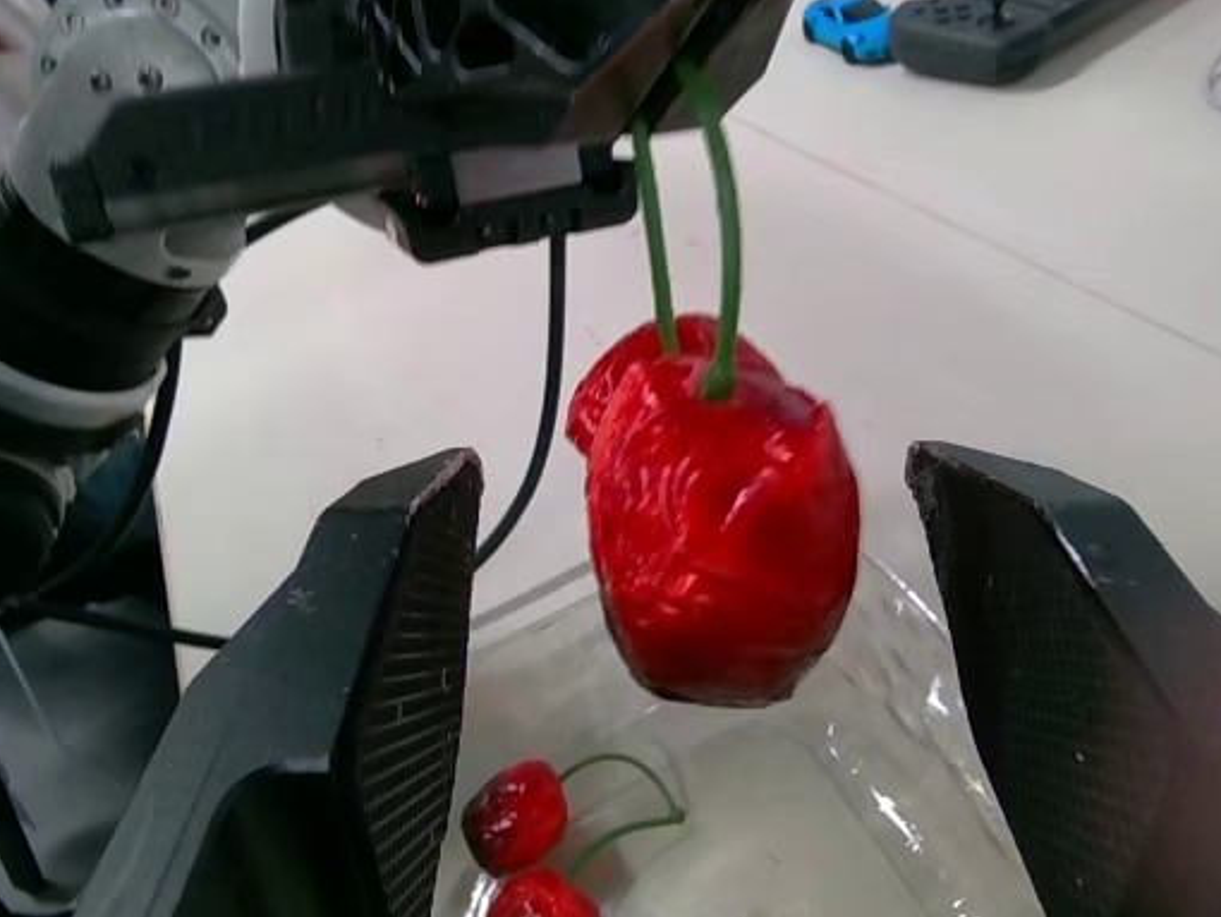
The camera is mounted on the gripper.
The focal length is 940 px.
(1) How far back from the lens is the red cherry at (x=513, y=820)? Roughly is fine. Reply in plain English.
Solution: In camera coordinates, the red cherry at (x=513, y=820) has a depth of 0.26 m.
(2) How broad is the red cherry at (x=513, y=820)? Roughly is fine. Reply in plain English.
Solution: The physical width of the red cherry at (x=513, y=820) comes out to 0.03 m.
